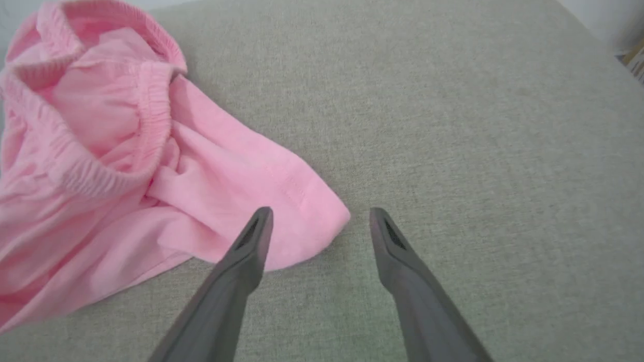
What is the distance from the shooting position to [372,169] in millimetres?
157

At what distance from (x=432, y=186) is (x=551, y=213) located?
6.4 centimetres

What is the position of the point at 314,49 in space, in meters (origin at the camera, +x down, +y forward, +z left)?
(-0.112, 0.216, 0.007)

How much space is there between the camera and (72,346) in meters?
0.126

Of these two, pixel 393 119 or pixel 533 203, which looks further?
pixel 393 119

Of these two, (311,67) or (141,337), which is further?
(311,67)

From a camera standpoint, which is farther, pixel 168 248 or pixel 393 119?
pixel 393 119

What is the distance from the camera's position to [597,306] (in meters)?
0.113

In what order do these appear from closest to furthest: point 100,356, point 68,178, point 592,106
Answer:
point 68,178
point 100,356
point 592,106

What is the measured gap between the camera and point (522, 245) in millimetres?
129

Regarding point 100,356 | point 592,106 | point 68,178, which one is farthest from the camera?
point 592,106

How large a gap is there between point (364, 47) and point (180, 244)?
199 mm

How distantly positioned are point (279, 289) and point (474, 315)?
0.304 ft

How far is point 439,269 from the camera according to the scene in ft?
0.420

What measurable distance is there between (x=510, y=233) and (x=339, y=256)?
9.1 cm

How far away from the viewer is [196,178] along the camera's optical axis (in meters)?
0.140

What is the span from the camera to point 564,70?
7.68 inches

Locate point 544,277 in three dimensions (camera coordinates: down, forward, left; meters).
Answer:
(0.047, 0.121, -0.109)

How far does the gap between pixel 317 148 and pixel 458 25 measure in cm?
18.4

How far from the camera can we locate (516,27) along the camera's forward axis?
225 millimetres

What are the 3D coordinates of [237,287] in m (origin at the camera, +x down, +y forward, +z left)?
(0.031, 0.074, 0.024)

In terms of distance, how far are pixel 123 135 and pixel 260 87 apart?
0.097 meters

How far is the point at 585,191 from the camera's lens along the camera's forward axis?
14.1 centimetres
